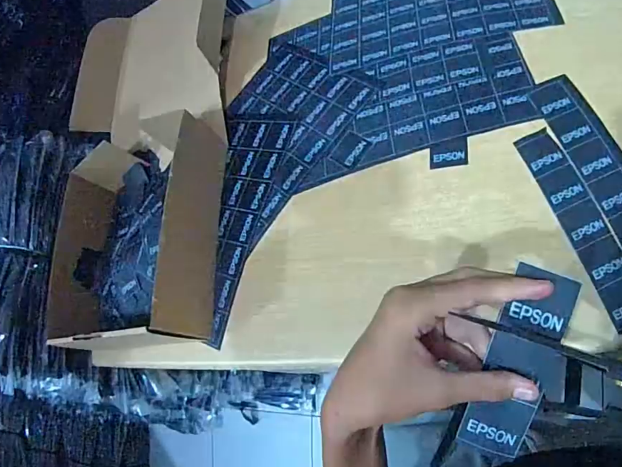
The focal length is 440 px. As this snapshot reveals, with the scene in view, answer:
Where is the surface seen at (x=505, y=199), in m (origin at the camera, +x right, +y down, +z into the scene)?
(0.176, -0.035, 0.376)

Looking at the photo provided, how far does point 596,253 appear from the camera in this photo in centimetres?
31.9

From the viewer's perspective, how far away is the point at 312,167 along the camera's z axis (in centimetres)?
50.0

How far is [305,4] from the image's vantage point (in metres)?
0.62

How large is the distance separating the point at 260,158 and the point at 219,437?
3.566 feet

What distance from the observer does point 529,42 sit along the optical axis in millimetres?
421

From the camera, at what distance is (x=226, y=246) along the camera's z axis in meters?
0.52

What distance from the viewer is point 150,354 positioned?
549 millimetres

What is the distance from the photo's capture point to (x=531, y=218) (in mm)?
356

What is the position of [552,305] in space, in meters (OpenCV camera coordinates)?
(0.133, 0.039, 0.215)

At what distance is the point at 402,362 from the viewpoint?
9.05 inches

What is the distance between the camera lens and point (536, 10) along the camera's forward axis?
0.43 metres

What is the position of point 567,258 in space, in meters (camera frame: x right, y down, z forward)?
(0.218, 0.018, 0.330)

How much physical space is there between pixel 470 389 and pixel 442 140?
28.2 cm
